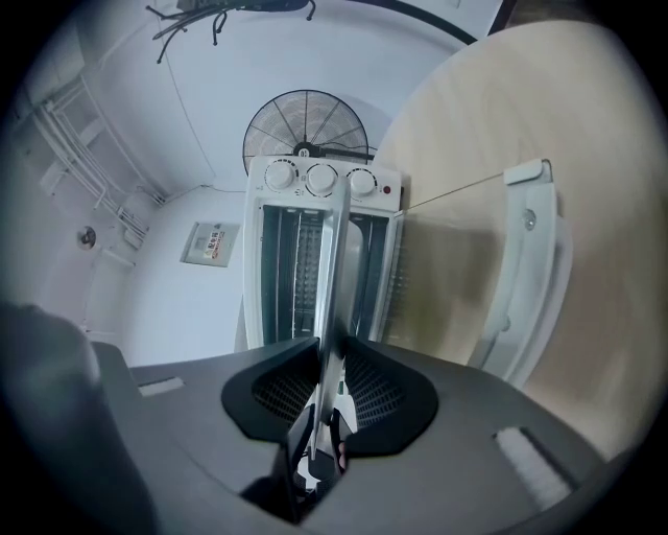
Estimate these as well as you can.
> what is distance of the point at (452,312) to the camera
5.6 inches
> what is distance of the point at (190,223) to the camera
49.5 inches
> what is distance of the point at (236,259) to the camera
46.9 inches
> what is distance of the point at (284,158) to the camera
8.3 inches
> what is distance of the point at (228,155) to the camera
43.0 inches
